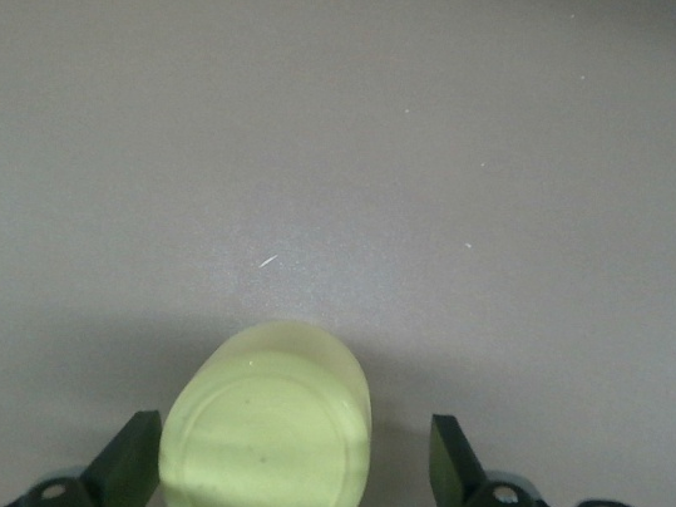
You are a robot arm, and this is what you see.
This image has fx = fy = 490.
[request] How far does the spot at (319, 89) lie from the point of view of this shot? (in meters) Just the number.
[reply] 0.232
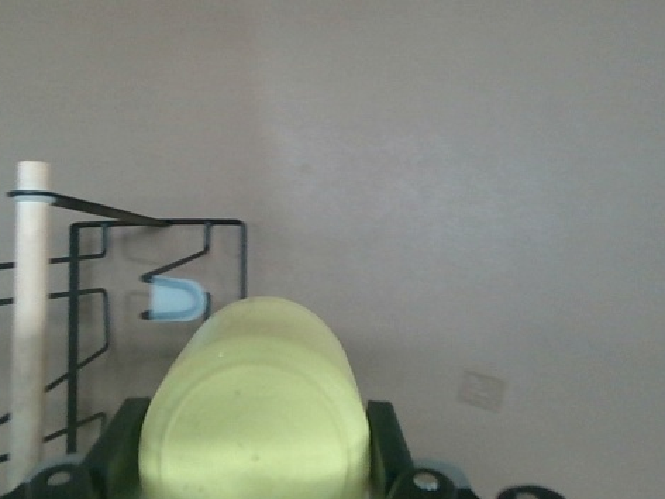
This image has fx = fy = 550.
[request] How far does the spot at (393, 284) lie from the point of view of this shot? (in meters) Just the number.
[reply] 0.394
